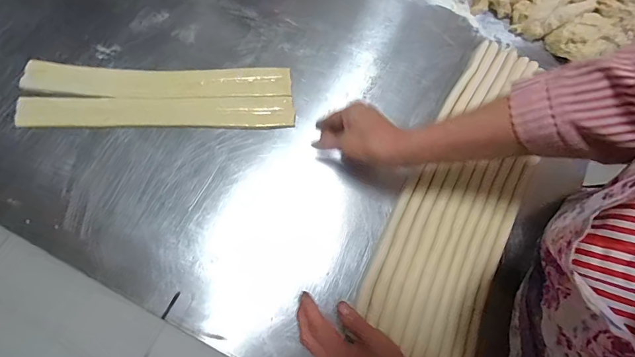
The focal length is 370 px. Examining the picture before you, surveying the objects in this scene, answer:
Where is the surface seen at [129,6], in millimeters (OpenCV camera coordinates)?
(-295, -270, 586)

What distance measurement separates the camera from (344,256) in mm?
485

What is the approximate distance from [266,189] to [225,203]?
0.057 m

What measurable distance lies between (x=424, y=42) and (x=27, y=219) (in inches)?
24.15

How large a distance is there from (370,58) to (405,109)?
0.097 metres

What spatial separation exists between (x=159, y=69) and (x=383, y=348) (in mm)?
476

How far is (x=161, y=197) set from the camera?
0.498m

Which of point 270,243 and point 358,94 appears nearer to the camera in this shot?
point 270,243

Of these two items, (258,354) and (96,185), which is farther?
(96,185)

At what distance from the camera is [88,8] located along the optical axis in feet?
1.930

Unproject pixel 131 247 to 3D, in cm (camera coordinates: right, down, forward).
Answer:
(-23.6, 8.8, 47.5)

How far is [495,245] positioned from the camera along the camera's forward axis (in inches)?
18.81

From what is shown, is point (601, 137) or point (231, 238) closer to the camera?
point (601, 137)

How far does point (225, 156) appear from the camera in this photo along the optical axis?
51.6cm

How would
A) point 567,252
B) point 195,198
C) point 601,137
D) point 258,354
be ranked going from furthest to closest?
point 195,198 > point 258,354 > point 601,137 > point 567,252

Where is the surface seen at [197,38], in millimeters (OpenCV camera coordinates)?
(-182, -213, 566)

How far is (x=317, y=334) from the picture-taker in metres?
0.393

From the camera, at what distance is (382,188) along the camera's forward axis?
0.513 m

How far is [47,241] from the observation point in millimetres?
469

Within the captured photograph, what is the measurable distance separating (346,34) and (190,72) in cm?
24.5

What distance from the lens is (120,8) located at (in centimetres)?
58.6

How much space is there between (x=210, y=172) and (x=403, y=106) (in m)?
0.293

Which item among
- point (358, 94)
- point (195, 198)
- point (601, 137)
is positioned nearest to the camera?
point (601, 137)
